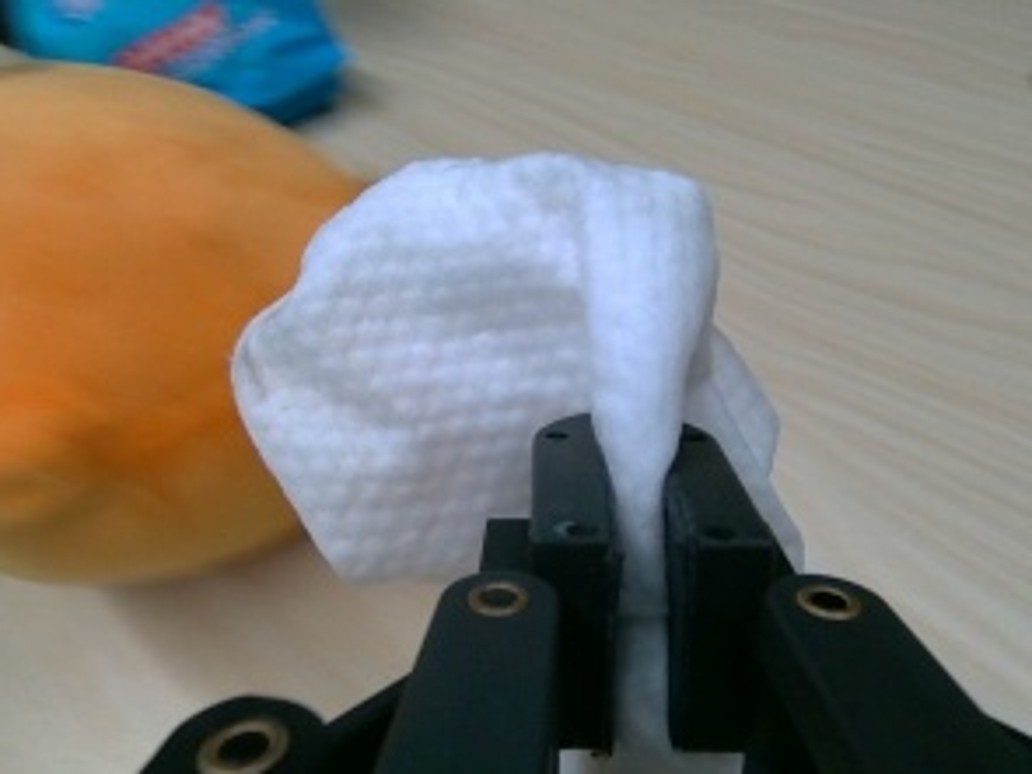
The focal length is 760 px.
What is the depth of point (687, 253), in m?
0.104
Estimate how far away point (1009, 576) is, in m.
0.181
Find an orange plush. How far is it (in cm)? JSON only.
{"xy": [85, 211], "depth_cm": 14.1}
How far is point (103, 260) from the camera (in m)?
0.140
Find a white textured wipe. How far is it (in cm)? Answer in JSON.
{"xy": [498, 306], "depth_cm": 10.7}
